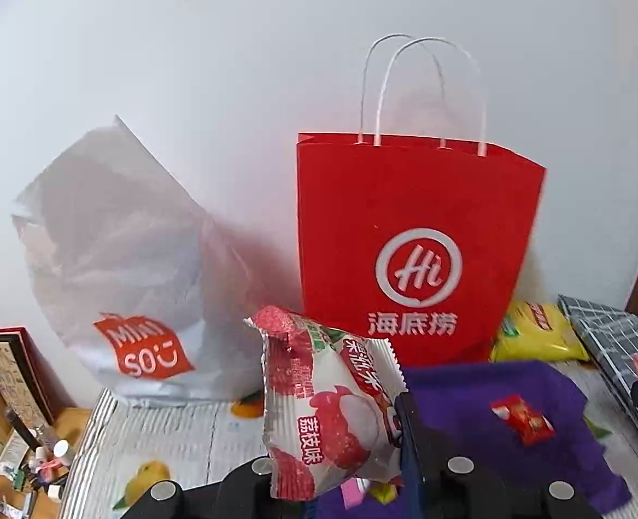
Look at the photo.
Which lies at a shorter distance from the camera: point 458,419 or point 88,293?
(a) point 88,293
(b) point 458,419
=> a
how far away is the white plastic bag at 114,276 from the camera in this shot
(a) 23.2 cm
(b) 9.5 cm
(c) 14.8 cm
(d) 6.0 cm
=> a
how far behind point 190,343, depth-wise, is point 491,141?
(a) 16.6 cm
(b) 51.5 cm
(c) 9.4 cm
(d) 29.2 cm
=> c
